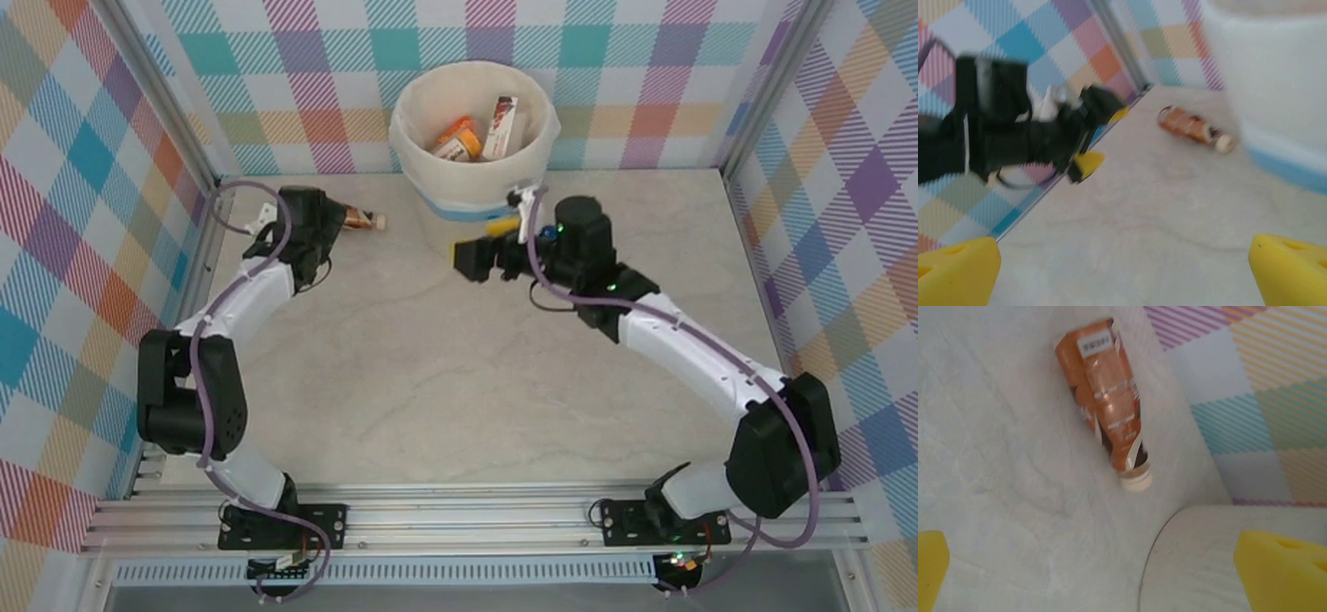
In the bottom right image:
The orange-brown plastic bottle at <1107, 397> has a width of five centimetres.
